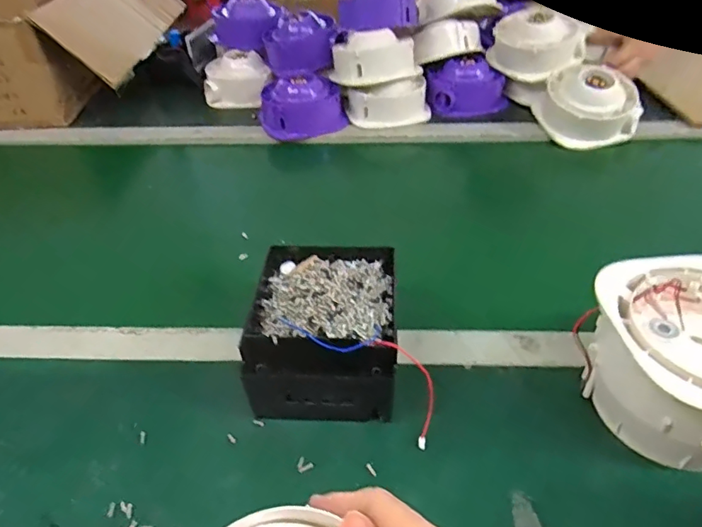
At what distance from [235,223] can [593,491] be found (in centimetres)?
75.9

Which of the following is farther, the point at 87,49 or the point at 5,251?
the point at 5,251

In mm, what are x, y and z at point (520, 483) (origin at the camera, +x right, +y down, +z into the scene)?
(122, 158, 363)

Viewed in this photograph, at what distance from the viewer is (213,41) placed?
96.7cm

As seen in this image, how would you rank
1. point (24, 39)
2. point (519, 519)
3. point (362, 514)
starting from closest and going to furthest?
point (362, 514)
point (519, 519)
point (24, 39)

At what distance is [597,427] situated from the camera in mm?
400

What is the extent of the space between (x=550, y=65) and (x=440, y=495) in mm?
751

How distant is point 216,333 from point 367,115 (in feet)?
1.569

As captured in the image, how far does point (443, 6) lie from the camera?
87.6 cm

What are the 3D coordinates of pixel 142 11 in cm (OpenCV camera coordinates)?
(-41.3, -49.9, 99.8)

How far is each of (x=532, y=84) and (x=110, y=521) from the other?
32.10 inches

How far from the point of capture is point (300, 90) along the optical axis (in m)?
0.793

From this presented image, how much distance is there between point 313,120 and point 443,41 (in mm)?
256

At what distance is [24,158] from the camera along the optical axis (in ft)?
2.773

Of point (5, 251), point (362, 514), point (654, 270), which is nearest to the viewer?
point (362, 514)

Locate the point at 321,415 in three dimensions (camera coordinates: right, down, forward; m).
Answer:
(-0.024, 0.122, 0.403)

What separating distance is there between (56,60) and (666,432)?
944mm

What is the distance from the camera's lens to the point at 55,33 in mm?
778

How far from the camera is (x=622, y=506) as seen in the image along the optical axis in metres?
0.354

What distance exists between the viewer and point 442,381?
43.0cm

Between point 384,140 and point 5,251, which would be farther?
point 5,251

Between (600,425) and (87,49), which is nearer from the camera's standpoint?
(600,425)

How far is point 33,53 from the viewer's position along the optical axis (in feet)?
2.572
